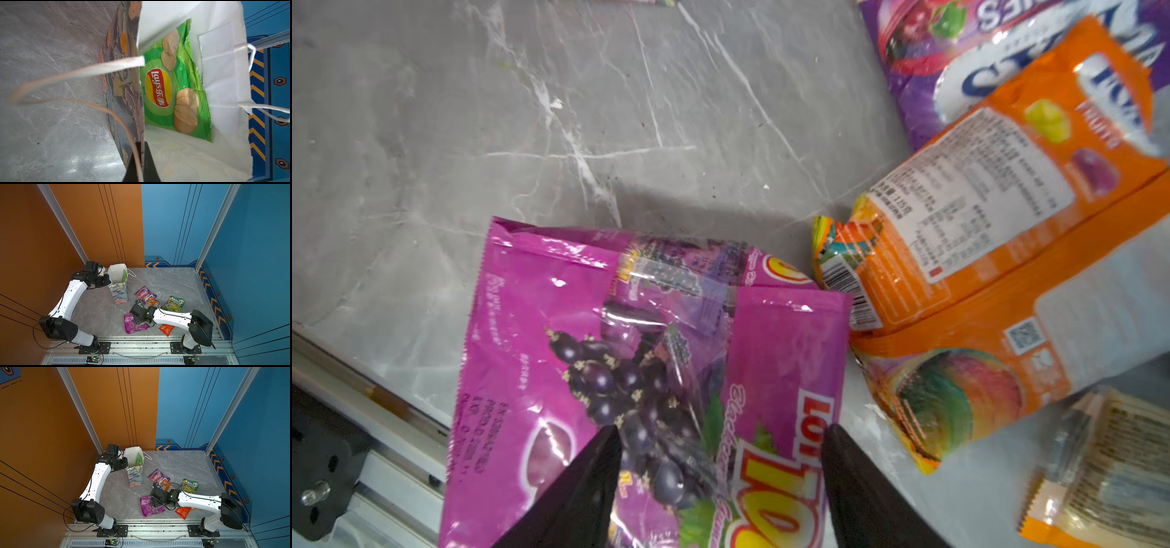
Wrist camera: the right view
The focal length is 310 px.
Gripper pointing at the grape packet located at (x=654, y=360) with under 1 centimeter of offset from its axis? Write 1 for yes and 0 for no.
0
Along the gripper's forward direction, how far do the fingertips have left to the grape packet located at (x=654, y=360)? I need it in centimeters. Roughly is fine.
3
